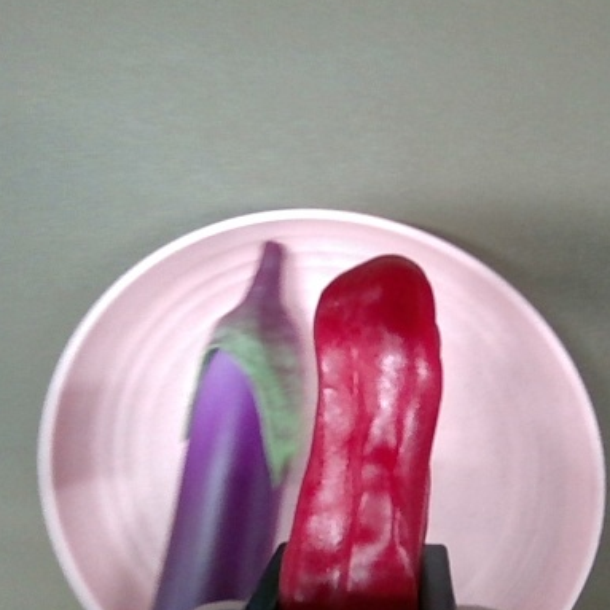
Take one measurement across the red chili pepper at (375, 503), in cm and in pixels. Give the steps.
True size ≈ 2.6 cm
Endpoints: (300, 496), (428, 509)
Apparent size = √((428 - 300)² + (509 - 496)²) = 129 px
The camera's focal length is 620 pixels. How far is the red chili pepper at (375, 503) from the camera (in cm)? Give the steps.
Depth = focal length × true size / apparent size = 620 × 2.6 / 129 = 12.5 cm
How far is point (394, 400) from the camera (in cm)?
11.7
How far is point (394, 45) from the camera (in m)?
0.210
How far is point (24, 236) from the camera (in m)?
0.232
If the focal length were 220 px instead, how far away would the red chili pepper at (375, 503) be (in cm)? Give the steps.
Depth = focal length × true size / apparent size = 220 × 2.6 / 129 = 4.4 cm
